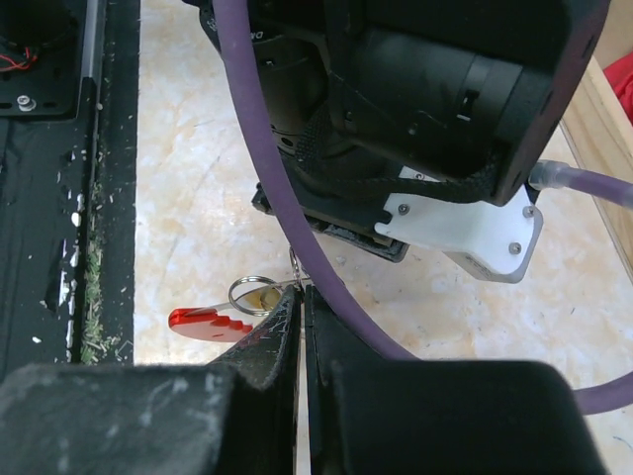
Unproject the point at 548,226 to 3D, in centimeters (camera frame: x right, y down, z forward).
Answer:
(21.8, -1.4, 36.0)

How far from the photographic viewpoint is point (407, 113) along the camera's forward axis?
0.107m

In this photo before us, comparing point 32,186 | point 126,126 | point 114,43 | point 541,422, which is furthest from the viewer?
point 114,43

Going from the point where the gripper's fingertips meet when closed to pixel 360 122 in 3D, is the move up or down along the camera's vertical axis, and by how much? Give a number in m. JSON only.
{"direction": "up", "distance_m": 0.056}

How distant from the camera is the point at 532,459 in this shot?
3.0cm

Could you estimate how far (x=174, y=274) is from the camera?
304mm

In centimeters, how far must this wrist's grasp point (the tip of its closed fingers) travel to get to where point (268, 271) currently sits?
16.8

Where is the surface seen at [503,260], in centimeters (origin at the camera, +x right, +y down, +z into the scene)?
(8.5, 0.9, 17.5)

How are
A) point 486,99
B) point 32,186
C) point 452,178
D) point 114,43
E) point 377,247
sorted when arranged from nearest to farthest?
point 486,99 < point 452,178 < point 377,247 < point 32,186 < point 114,43

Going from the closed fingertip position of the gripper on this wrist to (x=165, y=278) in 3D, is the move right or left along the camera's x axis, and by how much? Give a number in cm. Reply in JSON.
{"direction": "left", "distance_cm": 11.4}

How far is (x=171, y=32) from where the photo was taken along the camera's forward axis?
1.292ft

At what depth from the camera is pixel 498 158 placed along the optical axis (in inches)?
3.96

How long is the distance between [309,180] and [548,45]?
0.129 metres

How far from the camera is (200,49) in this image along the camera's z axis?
1.278 ft

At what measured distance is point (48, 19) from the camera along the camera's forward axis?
1.114ft

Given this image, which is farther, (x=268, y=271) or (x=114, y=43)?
(x=114, y=43)

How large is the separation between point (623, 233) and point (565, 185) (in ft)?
0.820

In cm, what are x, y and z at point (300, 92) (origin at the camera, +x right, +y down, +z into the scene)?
(-0.6, -5.4, 14.1)

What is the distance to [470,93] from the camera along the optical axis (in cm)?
9.5

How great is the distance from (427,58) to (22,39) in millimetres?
392

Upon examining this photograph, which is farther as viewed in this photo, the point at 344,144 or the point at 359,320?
the point at 344,144

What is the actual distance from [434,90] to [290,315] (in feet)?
0.234

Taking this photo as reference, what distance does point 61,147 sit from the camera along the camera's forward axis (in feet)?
1.081

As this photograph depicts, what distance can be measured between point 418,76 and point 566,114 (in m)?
0.390

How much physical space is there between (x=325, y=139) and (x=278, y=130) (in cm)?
2.0

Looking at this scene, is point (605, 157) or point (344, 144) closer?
point (344, 144)

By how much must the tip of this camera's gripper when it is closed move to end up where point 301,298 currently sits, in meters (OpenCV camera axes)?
(-0.001, -0.001, -0.020)
